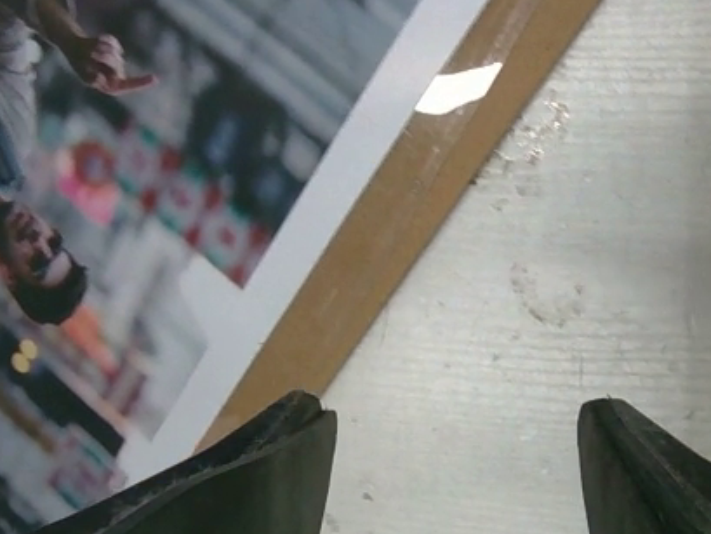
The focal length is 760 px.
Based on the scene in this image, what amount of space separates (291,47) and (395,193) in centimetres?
5.6

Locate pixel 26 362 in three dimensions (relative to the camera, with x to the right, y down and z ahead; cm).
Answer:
(-13.4, 4.0, 33.2)

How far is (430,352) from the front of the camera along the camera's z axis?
25.2 centimetres

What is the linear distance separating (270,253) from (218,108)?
0.051 m

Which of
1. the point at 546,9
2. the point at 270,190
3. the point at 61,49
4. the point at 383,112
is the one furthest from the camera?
the point at 61,49

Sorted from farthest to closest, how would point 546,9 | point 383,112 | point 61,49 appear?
point 61,49 > point 383,112 > point 546,9

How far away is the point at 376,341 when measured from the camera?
260 mm

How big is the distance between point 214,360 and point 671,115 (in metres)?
0.181

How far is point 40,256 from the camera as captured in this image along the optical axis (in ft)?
1.034

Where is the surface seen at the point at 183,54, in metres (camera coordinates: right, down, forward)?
(-0.056, -0.070, 0.267)

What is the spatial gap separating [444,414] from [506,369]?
0.029 meters

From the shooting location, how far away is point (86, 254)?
0.305 meters

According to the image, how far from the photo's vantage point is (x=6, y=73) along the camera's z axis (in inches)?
11.94

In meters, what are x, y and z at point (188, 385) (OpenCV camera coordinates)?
(-0.062, 0.045, 0.297)

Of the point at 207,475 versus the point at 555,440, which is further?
the point at 555,440

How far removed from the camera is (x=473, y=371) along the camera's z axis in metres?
0.247

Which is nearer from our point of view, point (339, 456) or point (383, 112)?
point (383, 112)

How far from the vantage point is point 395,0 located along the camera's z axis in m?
0.229

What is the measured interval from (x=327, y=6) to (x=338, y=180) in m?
0.053

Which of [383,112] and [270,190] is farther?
[270,190]

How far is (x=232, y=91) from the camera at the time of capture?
0.856 ft

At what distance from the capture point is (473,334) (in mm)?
244

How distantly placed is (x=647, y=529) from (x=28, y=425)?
30.6cm
